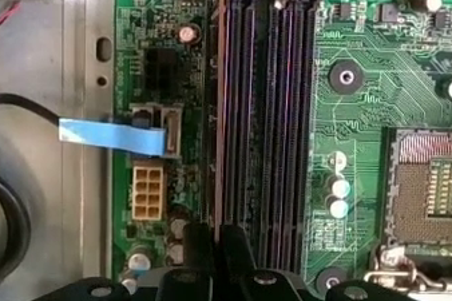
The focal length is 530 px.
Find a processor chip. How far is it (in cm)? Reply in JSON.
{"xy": [447, 174], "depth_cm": 18.6}
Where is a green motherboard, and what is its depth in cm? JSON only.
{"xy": [447, 125], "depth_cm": 18.5}
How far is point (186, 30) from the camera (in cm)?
17.6
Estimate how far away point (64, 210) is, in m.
0.202
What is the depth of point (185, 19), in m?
0.180
